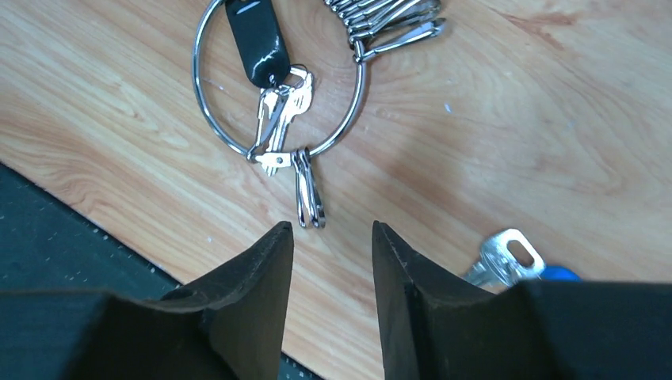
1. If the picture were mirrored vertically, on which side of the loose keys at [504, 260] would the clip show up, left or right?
Left.
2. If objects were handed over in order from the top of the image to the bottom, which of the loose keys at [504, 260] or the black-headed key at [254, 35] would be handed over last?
The loose keys.
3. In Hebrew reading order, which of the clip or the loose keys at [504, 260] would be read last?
The clip.
